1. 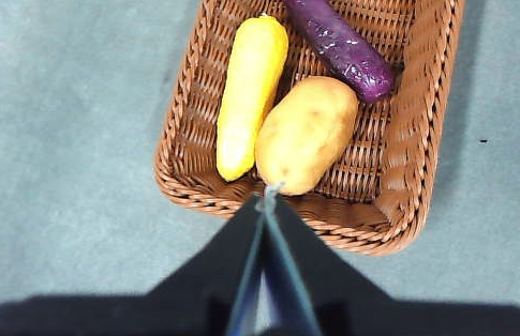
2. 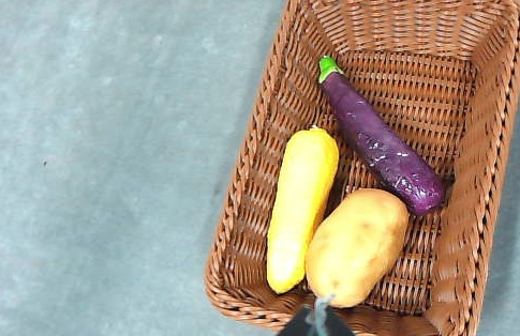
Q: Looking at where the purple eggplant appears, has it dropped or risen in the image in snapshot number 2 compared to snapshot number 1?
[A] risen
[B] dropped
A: [B] dropped
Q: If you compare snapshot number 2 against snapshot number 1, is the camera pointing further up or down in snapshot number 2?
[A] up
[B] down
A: [A] up
